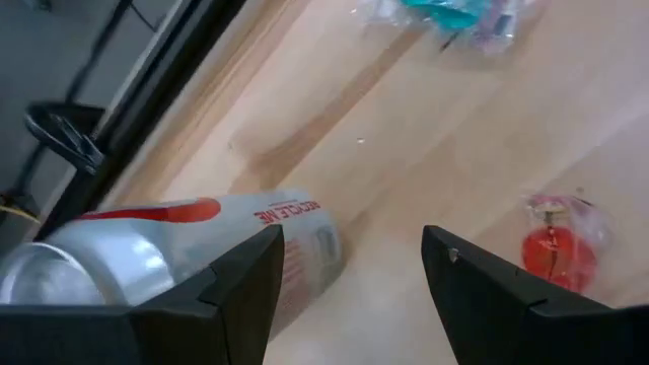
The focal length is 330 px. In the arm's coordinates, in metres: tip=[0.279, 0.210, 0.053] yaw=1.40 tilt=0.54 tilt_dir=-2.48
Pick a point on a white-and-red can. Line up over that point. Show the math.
White-and-red can: at (153, 254)
Where the gripper would land: (392, 225)
Gap right in the image ≈ -0.043 m
Gap up in the image ≈ 0.000 m
Image right, in the arm's axes = (cos(yaw), sin(yaw)) = (cos(1.40), sin(1.40)) = (0.170, 0.985)
Image up, in the arm's axes = (-sin(yaw), cos(yaw)) = (-0.985, 0.170)
Move = gap right × image right + gap up × image up = -0.043 × (0.170, 0.985) + 0.000 × (-0.985, 0.170) = (-0.007, -0.042) m
New position = tip + move = (0.279, 0.210) + (-0.007, -0.042) = (0.272, 0.168) m
Distance to move = √((-0.007)² + (-0.042)²) = 0.043 m
Lined up to begin with (within 0.02 m)? 0.043 ≥ 0.02, so no
